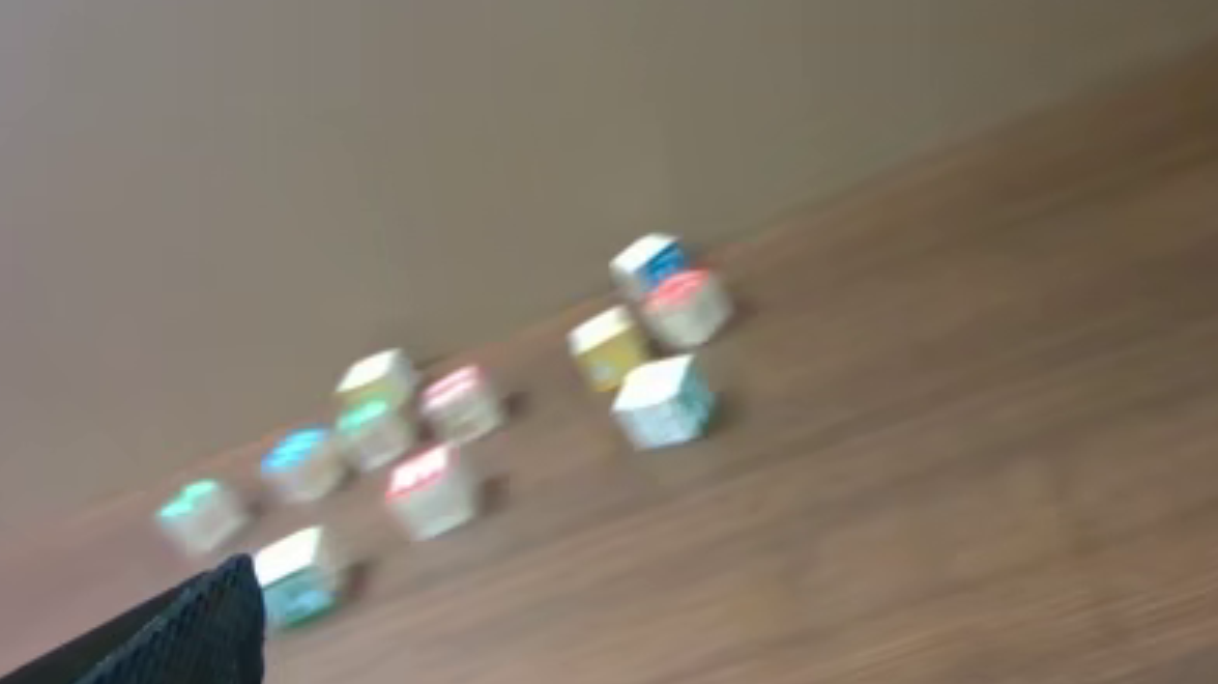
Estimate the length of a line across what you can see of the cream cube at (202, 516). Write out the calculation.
Real size ~ 4.2 cm
Opposite edges: (176, 543), (229, 490)
Size in the image = sqrt((229 - 176)**2 + (543 - 490)**2) = 75 px
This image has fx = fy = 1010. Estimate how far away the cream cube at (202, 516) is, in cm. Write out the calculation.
Depth = focal length * real size / size in the image = 1010 * 4.2 / 75 = 56.6 cm
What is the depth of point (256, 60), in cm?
58.5
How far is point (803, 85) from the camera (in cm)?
61.0
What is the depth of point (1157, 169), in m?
0.51
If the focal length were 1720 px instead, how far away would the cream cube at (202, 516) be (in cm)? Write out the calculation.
Depth = focal length * real size / size in the image = 1720 * 4.2 / 75 = 96.3 cm
